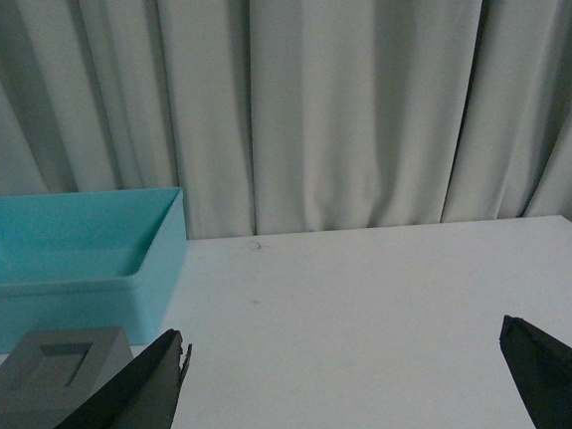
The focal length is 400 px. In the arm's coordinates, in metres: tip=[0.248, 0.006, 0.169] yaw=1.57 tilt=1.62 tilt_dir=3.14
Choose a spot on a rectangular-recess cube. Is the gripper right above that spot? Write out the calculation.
Rectangular-recess cube: pixel (50, 382)
Spot straight below the gripper: below the picture
Gap right in the picture ~ -0.218 m
Gap up in the picture ~ 0.158 m
Picture right, in the arm's axes = (cos(yaw), sin(yaw)) = (cos(1.57), sin(1.57)) = (0.001, 1.000)
Picture up, in the arm's axes = (-sin(yaw), cos(yaw)) = (-1.000, 0.001)
Move = gap right * picture right + gap up * picture up = -0.218 * (0.001, 1.000) + 0.158 * (-1.000, 0.001) = (-0.158, -0.218) m
Target = tip + move = (0.248, 0.006) + (-0.158, -0.218) = (0.090, -0.212) m
Distance to move = sqrt((-0.158)**2 + (-0.218)**2) = 0.269 m
Lined up (within 0.02 m)? 0.269 >= 0.02, so no
